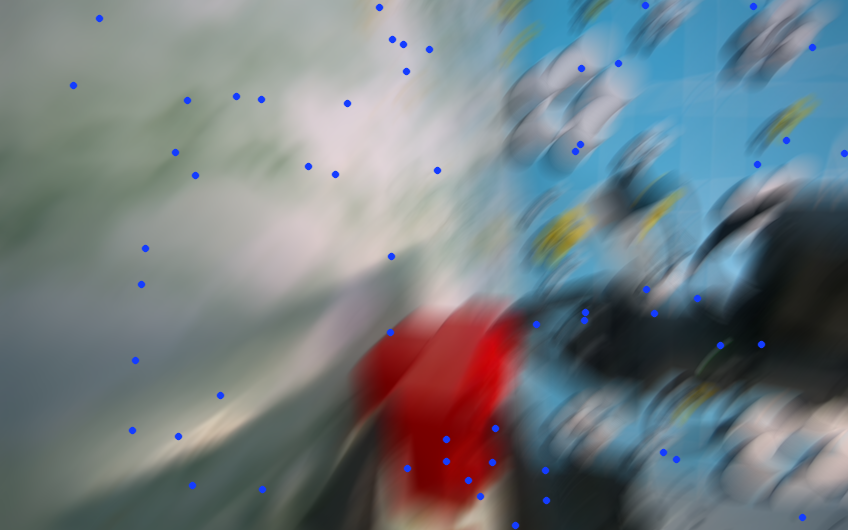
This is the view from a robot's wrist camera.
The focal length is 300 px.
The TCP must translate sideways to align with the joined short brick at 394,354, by 1.5 centimetres left.
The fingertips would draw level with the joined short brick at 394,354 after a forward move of 1.4 centimetres.
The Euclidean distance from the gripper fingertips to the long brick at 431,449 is 1.8 centimetres.
